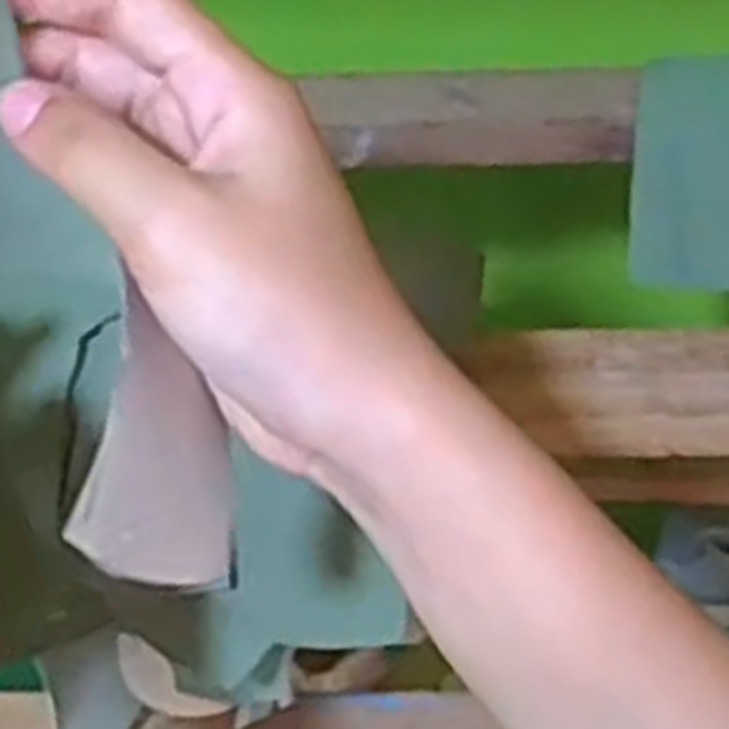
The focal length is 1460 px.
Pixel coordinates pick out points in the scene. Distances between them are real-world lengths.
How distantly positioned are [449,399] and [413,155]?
288 mm

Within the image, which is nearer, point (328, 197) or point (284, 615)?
point (328, 197)

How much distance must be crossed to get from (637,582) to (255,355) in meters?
0.095

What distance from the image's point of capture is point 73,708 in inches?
22.11

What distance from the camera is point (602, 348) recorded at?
47.3cm

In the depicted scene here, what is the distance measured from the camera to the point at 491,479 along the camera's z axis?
30.3 cm

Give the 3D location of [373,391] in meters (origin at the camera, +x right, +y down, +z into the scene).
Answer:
(0.002, 0.006, 0.297)

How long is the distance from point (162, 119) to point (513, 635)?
0.134 meters

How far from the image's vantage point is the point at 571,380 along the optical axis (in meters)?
0.463

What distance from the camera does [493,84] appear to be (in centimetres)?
57.7

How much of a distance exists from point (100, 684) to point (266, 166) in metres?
0.327

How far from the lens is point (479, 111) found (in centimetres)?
57.3

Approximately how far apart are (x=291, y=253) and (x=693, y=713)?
0.421 feet

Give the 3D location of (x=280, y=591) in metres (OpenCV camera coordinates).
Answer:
(-0.026, 0.070, 0.447)

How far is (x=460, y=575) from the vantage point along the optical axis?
0.311 metres

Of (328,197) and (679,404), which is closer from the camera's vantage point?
(328,197)

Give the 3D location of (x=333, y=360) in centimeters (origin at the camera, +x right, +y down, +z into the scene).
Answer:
(-0.6, -0.1, 29.5)

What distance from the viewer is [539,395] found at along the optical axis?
0.460 m

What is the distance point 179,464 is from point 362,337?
58 mm

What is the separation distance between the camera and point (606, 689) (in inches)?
12.02
